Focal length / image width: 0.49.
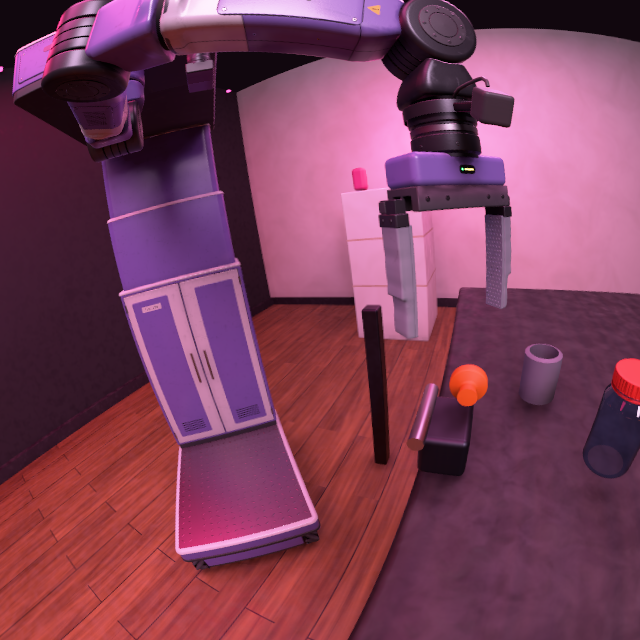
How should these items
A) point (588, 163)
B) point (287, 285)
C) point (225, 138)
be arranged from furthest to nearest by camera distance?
1. point (287, 285)
2. point (225, 138)
3. point (588, 163)

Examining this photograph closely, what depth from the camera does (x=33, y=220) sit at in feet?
4.812

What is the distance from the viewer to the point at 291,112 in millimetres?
2961

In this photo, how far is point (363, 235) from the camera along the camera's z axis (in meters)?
2.320

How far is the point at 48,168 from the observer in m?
1.487

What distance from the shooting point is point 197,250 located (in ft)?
3.628

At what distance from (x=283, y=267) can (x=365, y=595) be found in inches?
135.84

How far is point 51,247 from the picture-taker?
1.626m

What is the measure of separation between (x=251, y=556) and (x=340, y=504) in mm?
427

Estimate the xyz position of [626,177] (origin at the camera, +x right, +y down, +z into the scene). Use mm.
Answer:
(2819, -1311, 1707)

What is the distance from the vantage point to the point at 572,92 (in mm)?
1661

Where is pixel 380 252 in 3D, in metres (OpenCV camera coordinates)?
(0.455, -0.507, 2.312)

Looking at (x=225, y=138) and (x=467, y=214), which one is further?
(x=225, y=138)

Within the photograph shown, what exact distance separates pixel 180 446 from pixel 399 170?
58.16 inches

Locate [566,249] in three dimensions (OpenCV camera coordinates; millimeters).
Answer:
(2306, -660, 2281)

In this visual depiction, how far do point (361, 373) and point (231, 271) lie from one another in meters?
1.271

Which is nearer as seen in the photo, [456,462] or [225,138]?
[456,462]

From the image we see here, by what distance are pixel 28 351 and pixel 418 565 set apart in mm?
2441

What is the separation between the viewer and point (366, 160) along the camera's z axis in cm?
285.7

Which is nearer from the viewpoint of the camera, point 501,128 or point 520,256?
point 501,128

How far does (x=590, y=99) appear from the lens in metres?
1.595

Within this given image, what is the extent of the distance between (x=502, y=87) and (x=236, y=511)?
3552 millimetres

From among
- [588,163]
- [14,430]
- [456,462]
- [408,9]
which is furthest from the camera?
[588,163]
